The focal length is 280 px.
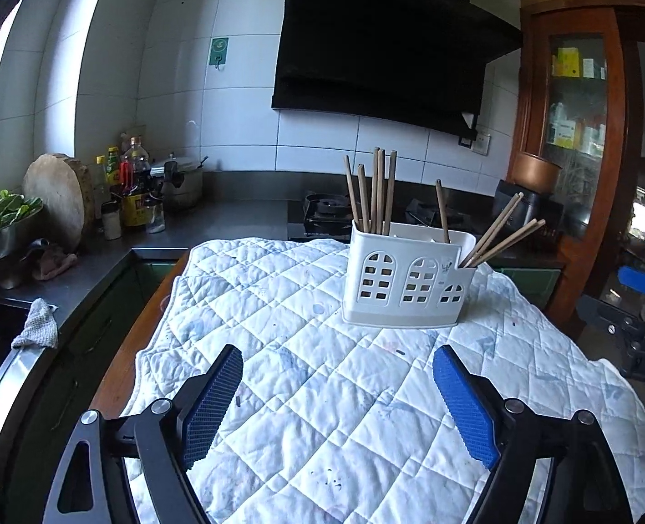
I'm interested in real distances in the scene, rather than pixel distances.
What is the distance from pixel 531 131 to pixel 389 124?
30.15 inches

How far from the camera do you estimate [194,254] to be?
1.865ft

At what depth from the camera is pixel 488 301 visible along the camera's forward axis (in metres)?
0.488

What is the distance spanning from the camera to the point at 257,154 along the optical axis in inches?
42.20

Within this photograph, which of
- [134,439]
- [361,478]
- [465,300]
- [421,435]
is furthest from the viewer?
[465,300]

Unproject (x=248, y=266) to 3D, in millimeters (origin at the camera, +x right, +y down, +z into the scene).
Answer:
(-145, 8, 541)

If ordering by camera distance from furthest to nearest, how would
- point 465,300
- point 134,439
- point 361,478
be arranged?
point 465,300 → point 361,478 → point 134,439

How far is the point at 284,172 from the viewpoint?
109.8 centimetres

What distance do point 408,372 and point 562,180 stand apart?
1276mm

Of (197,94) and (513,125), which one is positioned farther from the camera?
(513,125)

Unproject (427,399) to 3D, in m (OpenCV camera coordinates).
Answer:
(0.120, 0.159, 0.280)

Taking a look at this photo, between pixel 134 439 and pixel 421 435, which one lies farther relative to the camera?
pixel 421 435

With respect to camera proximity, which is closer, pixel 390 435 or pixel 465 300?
pixel 390 435

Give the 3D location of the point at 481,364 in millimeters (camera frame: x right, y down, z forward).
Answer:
(224, 144, 332)

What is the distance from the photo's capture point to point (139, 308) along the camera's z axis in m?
0.668

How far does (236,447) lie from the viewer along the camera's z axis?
0.214 m

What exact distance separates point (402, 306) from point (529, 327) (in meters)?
0.274

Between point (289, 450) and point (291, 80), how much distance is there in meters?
1.106

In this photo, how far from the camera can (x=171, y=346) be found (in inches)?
12.87

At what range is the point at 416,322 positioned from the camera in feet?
1.323

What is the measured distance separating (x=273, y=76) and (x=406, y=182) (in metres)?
0.730

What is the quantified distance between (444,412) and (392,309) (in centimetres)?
16.8

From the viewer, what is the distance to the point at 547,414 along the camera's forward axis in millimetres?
235
